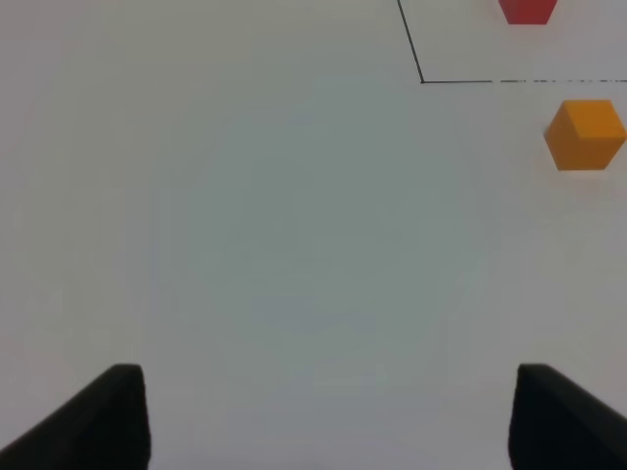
Would pixel <496, 214> be more than 30 cm from the camera in this shot?
Yep.

how far apart pixel <226, 123> and pixel <7, 356>
Report lengths in cm.
24.0 cm.

For my depth test, please say which of pixel <230, 30> and pixel <226, 123> is the farther object.
Pixel <230, 30>.

